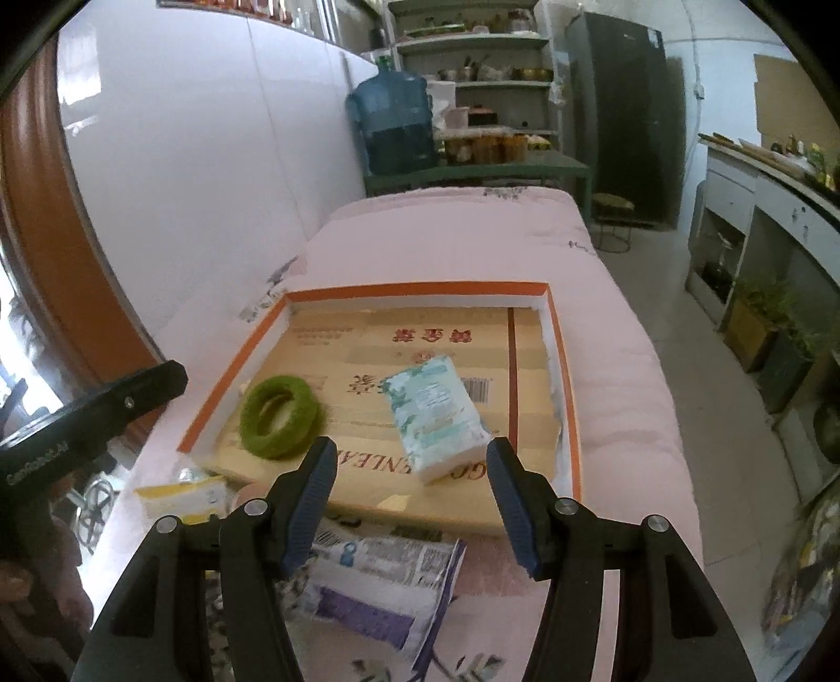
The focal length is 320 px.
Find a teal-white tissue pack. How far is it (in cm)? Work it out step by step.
Location: (436, 417)
Edges: (399, 434), (472, 402)
Size in the image = √((472 − 399)² + (434 − 402)²) = 80 px
Physical size ≈ 5.1 cm
Distance from the camera = focal length × physical size ÷ size in the image = 320 × 5.1 ÷ 80 = 20.4 cm
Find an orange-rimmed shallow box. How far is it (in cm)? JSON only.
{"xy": [420, 289], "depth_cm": 32.7}
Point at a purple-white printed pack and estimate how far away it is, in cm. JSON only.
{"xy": [377, 588], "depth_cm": 14.0}
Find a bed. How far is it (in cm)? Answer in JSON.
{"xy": [462, 235], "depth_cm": 48.1}
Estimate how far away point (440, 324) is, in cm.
31.9
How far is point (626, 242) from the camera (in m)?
1.530
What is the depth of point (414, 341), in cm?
30.5
